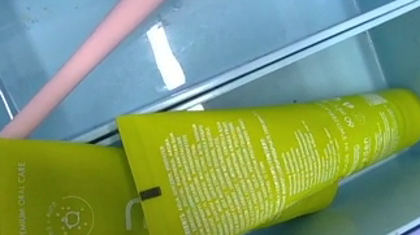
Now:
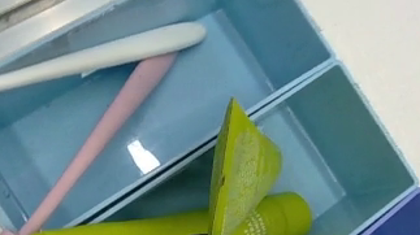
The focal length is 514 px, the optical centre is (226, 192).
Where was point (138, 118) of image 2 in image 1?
[175, 3]
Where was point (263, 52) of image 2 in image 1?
out of view
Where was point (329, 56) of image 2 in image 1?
out of view
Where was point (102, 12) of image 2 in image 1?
out of view
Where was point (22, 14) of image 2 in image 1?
out of view
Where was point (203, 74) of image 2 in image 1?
out of view
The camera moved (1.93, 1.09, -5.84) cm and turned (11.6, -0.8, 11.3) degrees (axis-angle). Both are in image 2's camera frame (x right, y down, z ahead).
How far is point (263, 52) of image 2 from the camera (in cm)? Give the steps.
Match in image 1: out of view, so can't triangulate
Depth ≈ 29.4 cm
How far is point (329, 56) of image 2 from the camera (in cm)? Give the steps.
Match in image 1: out of view, so can't triangulate
Depth ≈ 24.5 cm
